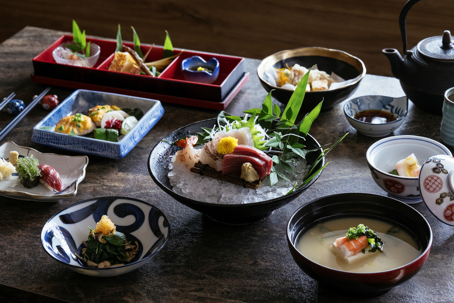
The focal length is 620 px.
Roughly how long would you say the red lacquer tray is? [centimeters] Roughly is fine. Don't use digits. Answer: thirty-three centimetres
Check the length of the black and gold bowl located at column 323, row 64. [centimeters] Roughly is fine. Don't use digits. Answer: sixteen centimetres
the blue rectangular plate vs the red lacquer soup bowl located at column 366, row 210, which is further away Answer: the blue rectangular plate
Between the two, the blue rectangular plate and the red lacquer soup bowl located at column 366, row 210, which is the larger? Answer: the blue rectangular plate
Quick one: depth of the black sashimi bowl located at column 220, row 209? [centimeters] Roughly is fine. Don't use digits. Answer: sixty-five centimetres
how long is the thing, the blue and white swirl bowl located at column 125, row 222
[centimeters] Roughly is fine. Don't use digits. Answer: fourteen centimetres
